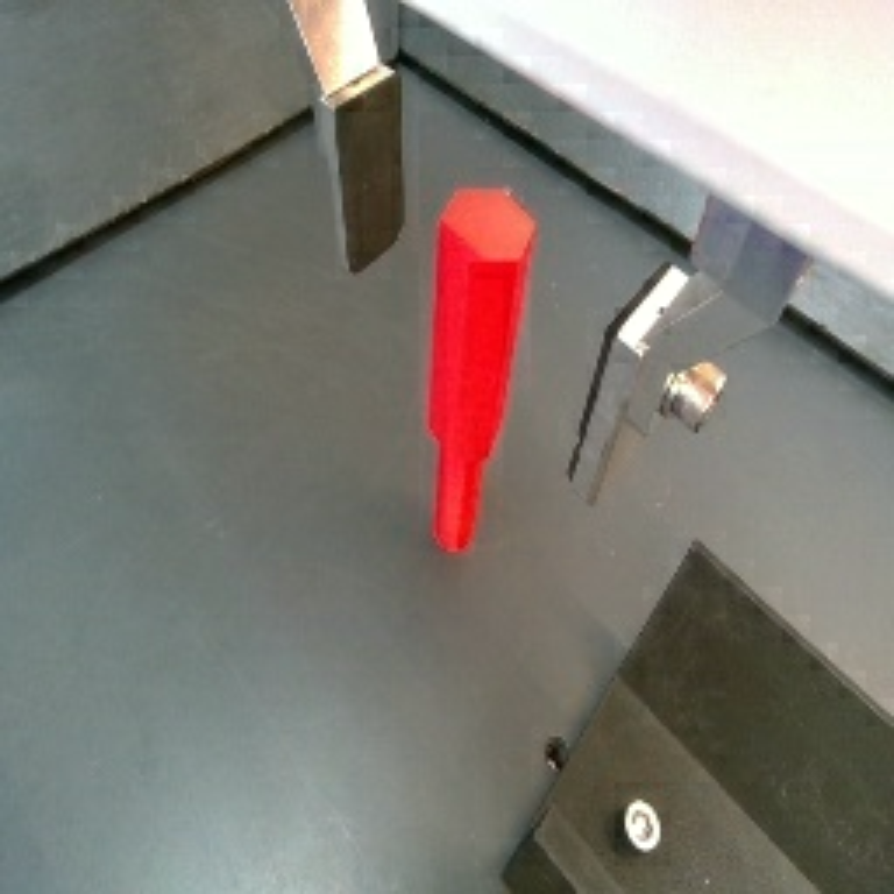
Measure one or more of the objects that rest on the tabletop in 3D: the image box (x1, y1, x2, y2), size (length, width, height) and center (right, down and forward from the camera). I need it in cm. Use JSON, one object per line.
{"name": "red hexagonal peg", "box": [430, 189, 538, 552], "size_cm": [2.2, 1.9, 10.0], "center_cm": [0.5, -0.6, 16.2]}

